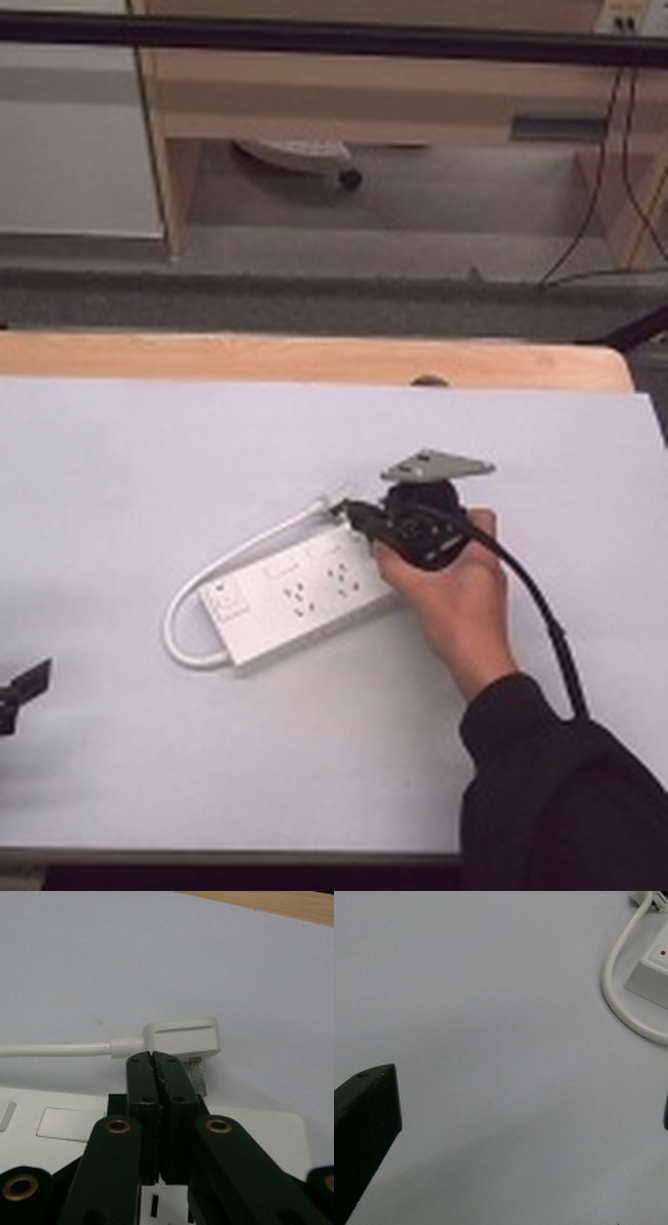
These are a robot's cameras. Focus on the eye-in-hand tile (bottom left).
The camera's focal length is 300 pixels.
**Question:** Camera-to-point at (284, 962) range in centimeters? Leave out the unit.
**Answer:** 22.8

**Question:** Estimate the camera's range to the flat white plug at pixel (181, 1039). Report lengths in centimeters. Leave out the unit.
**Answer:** 14.3

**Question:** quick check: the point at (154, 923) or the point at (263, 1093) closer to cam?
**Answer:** point at (263, 1093)

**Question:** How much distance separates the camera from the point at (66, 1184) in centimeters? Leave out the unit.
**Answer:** 6.1

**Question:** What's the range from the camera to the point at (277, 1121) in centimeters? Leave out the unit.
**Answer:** 12.7

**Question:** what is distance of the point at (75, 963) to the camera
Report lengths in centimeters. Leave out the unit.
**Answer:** 23.4

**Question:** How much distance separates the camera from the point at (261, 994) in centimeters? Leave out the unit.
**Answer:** 20.8

